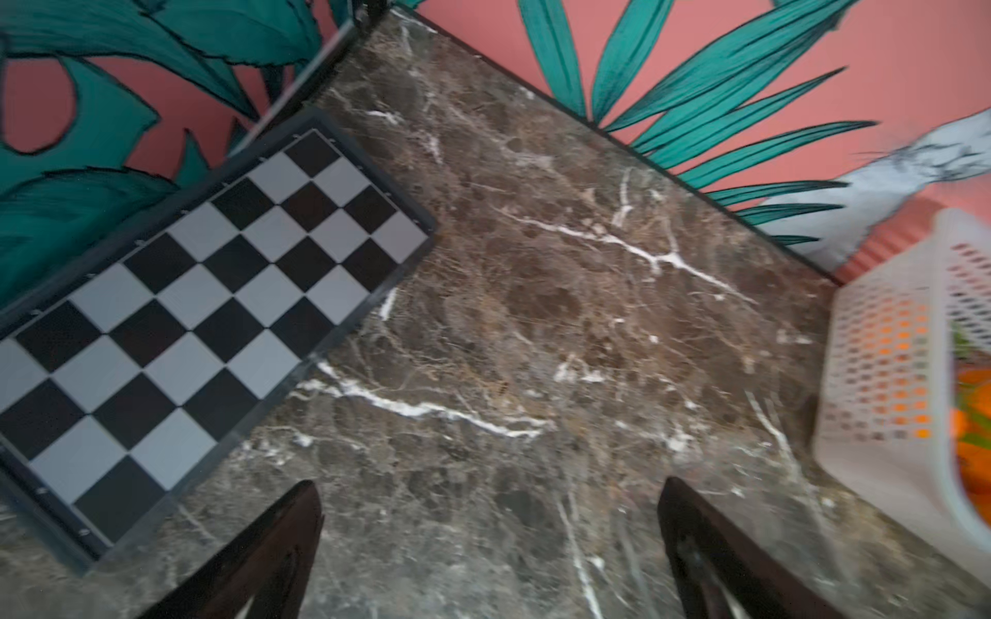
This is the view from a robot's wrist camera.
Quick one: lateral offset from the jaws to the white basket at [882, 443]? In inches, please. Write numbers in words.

Twelve inches right.

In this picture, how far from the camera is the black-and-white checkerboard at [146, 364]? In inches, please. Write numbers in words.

Seven inches.

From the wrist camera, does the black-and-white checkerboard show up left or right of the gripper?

Left.

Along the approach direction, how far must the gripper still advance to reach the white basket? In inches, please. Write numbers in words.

Five inches.

